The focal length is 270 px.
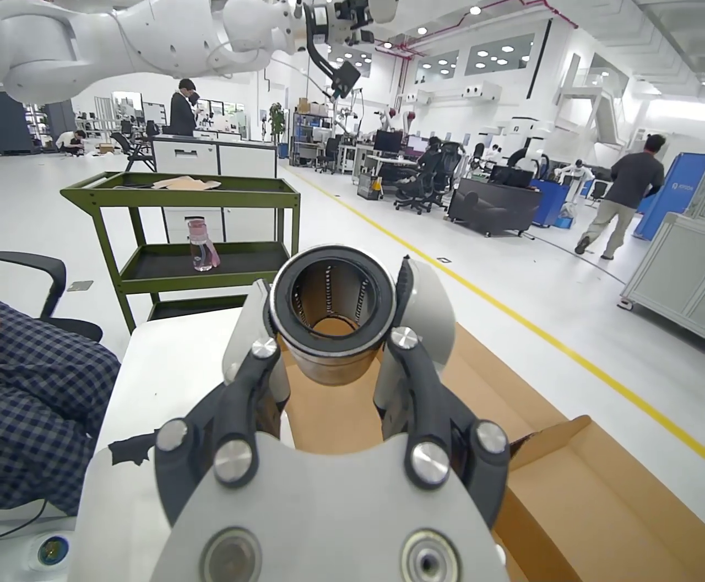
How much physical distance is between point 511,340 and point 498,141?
315.4 cm

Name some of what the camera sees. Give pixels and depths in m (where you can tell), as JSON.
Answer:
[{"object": "green cart", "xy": [181, 232], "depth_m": 1.674}, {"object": "metal cylindrical bearing sleeve", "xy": [334, 316]}]

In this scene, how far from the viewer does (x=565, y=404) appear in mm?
1122

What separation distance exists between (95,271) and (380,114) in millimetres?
5524

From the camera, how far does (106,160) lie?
4.21 meters

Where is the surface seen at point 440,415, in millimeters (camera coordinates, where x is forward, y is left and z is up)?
(68, -25, -36)

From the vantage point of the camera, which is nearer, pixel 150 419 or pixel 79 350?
pixel 150 419

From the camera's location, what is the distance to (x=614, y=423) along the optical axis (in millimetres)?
1049

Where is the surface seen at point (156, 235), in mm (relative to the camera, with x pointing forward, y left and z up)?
(2241, 1660, 391)

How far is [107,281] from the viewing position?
5.310 ft

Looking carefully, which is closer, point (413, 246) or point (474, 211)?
point (413, 246)

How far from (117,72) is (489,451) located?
0.60 metres

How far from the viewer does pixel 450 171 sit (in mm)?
3815

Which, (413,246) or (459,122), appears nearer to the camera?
(413,246)

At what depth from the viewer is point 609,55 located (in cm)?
318.5

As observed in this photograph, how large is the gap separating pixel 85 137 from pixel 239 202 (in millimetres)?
6336

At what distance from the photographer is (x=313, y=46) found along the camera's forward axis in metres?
0.43

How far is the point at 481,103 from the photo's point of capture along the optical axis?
459.3cm
